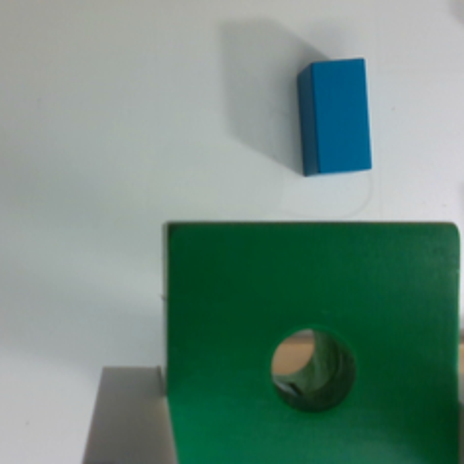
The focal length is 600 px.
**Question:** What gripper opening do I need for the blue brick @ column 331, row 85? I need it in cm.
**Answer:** around 3.5 cm

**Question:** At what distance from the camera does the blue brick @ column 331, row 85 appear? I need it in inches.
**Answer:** around 12.8 in

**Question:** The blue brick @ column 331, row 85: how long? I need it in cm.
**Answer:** around 5.9 cm

